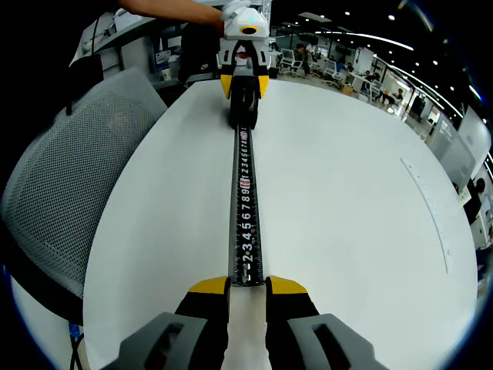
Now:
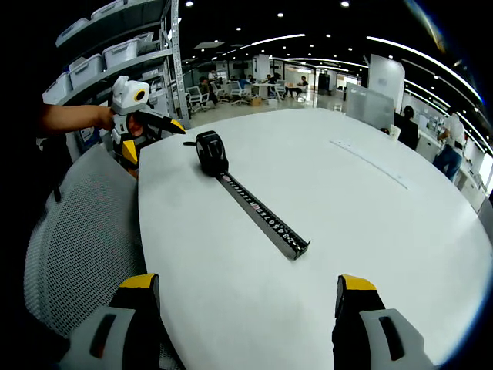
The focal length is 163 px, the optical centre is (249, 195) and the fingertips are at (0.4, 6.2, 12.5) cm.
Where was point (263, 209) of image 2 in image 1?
[251, 190]
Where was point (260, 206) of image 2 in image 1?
[251, 187]
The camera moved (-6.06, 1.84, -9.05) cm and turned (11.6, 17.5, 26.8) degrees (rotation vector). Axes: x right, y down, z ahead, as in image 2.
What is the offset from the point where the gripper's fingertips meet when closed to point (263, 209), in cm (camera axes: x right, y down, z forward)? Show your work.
Match in image 1: (251, 190)
Lens distortion: small
Corrected for the turn = (251, 190) rotated by (-11.6, -17.5, -26.8) degrees = (206, 234)
Disparity in x = 206 - 263 = -57 px
Pixels from centre = 206 - 249 = -43 px
Depth = (focal length * move right - pixels from centre * move ahead) / disparity = (163 * (-6.06) - (-43) * (-9.05)) / (-57) = (-987.78 - 389.15) / (-57) = -1376.93 / (-57) = 24.2 cm
Right of the camera = (x - centre x) * depth / focal length = (263 - 249) * 24.2 / 163 = 2.1 cm
Down from the camera = (y - centre y) * depth / focal length = (209 - 195) * 24.2 / 163 = 2.1 cm
Offset = (right, down, depth) - fingertips = (2.1, 2.1, 24.2) - (0.4, 6.2, 12.5) = (1.7, -4.1, 11.7) cm
Would closing now pinch that exact spot? no
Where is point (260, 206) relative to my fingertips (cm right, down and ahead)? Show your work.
Match in image 1: (251, 187)
Lens distortion: small
Corrected for the turn = (251, 187) rotated by (-11.6, -17.5, -26.8) degrees = (205, 232)
Disparity in x = 205 - 260 = -55 px
Pixels from centre = 205 - 249 = -44 px
Depth = (focal length * move right - pixels from centre * move ahead) / disparity = (163 * (-6.06) - (-44) * (-9.05)) / (-55) = (-987.78 - 398.2) / (-55) = -1385.98 / (-55) = 25.2 cm
Right of the camera = (x - centre x) * depth / focal length = (260 - 249) * 25.2 / 163 = 1.7 cm
Down from the camera = (y - centre y) * depth / focal length = (206 - 195) * 25.2 / 163 = 1.7 cm
Offset = (right, down, depth) - fingertips = (1.7, 1.7, 25.2) - (0.4, 6.2, 12.5) = (1.3, -4.5, 12.7) cm
Would closing now pinch that exact spot? no
